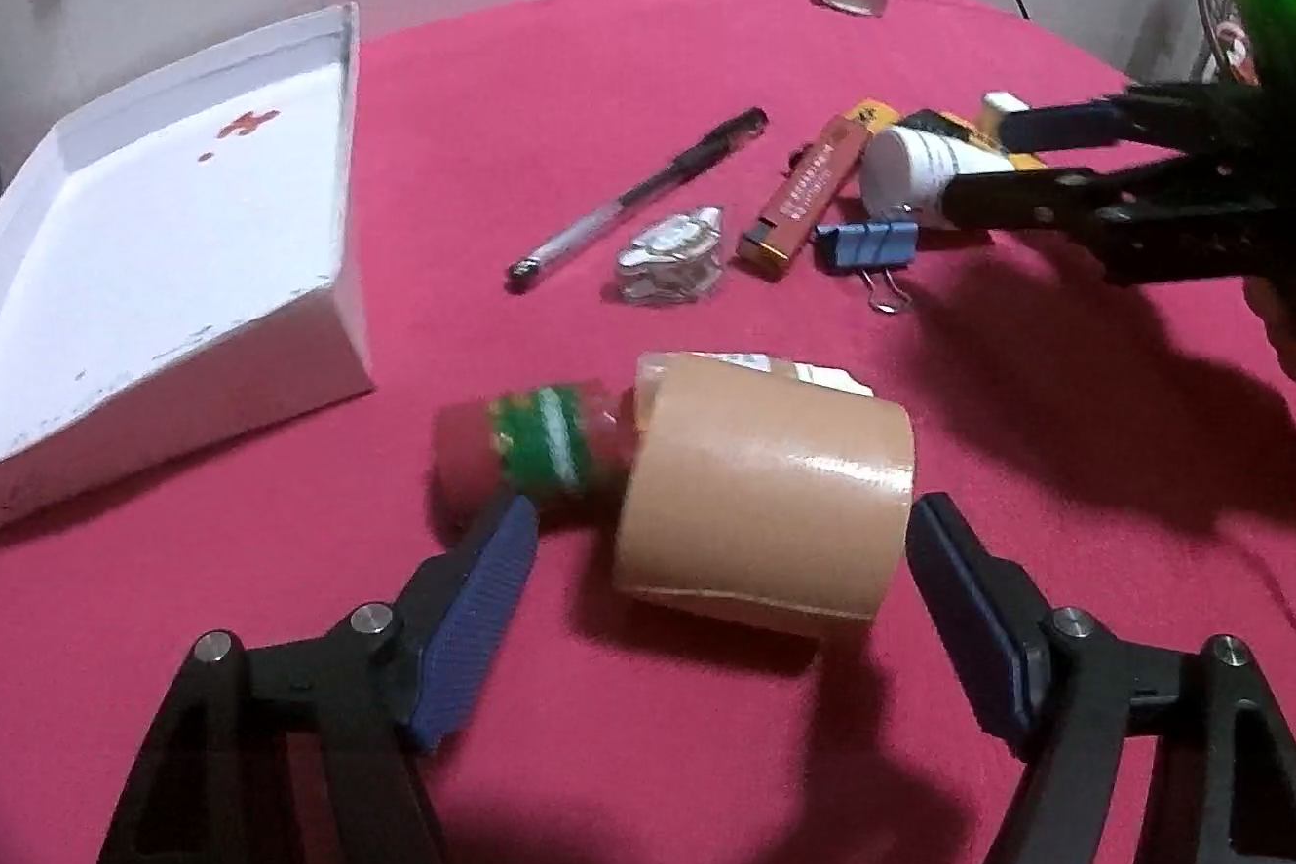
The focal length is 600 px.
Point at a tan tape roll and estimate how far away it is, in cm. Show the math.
Pixel: (767, 505)
Edges: (634, 469), (904, 533)
Size in pixels = sqrt((904 - 634)^2 + (533 - 469)^2) = 277 px
Real size: about 4.4 cm
Depth = focal length * real size / size in pixels = 600 * 4.4 / 277 = 9.5 cm
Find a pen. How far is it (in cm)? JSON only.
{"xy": [729, 135], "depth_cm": 24.3}
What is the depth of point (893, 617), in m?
0.128
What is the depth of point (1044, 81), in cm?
37.8
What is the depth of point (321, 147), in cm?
23.4
